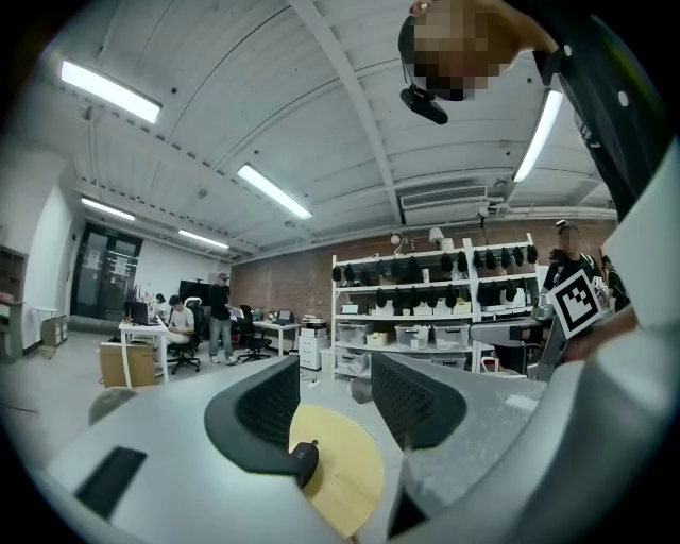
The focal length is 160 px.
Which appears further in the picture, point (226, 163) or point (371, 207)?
point (371, 207)

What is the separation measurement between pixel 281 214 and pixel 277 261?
1.65 m

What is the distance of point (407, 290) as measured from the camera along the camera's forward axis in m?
2.15

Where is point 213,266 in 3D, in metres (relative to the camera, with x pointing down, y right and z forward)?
(-0.271, -4.237, 4.577)

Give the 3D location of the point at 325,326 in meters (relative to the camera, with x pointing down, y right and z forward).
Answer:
(1.063, -0.278, 3.146)

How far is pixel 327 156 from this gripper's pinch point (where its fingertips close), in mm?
2220

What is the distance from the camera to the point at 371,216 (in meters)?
3.07

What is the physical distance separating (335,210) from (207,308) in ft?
15.32

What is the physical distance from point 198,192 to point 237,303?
3.75m

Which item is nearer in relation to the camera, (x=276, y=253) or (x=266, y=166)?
(x=266, y=166)

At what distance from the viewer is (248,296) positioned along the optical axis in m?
4.56

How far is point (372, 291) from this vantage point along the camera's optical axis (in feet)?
8.89

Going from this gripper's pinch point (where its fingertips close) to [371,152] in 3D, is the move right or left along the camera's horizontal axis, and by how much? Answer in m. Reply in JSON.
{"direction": "right", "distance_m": 0.378}

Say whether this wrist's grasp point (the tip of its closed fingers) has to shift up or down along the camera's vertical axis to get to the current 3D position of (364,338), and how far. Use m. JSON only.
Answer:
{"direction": "down", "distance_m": 0.897}

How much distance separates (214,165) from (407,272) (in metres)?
3.08

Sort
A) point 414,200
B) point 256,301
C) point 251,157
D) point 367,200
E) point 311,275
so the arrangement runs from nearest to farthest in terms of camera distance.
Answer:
point 251,157 → point 414,200 → point 367,200 → point 311,275 → point 256,301

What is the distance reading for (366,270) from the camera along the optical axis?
7.974 ft

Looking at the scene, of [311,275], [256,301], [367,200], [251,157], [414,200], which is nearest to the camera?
[251,157]

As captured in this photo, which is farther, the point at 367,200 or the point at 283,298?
the point at 283,298

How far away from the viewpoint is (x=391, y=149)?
5.197ft

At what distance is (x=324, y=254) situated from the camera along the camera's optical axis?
11.925ft

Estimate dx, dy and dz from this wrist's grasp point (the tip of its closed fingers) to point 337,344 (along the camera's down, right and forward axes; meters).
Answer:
(1.056, -0.041, 2.288)

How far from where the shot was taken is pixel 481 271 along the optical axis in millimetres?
1805

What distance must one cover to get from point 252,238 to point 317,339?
3154 millimetres

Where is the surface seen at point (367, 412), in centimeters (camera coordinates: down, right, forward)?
(154.8, 30.8, 144.9)

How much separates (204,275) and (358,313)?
4.95 meters

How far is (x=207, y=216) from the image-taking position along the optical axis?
277.6 cm
